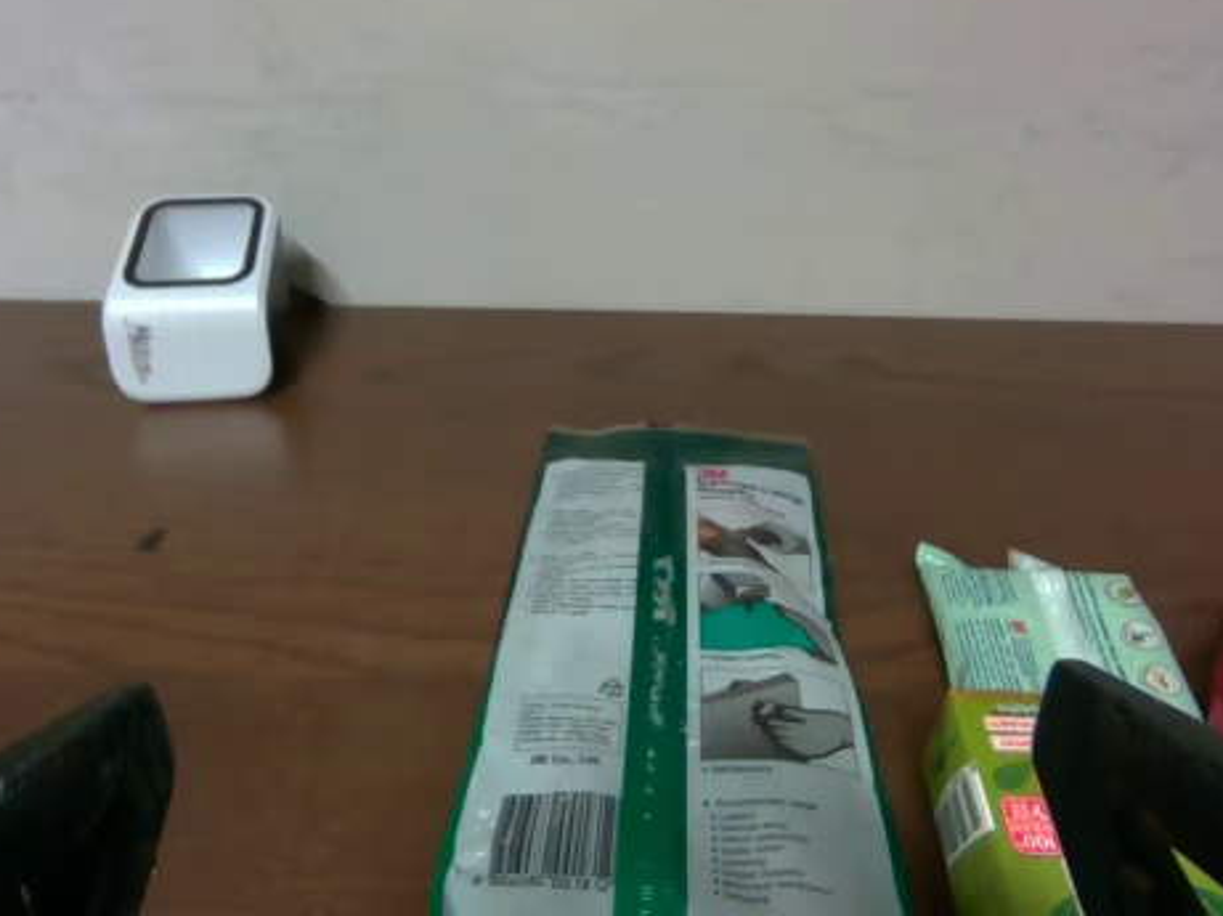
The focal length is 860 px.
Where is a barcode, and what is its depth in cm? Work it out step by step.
Pixel: (555, 827)
Edges: (495, 832), (614, 835)
Apparent size = √((614 − 495)² + (835 − 832)²) = 119 px
Physical size ≈ 3.5 cm
Depth = focal length × physical size ÷ apparent size = 860 × 3.5 ÷ 119 = 25.3 cm
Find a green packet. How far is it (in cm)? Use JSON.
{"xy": [1028, 614], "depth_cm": 31.9}
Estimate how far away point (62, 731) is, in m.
0.08
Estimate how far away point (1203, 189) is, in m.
0.57
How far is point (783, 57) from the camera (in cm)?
53.5
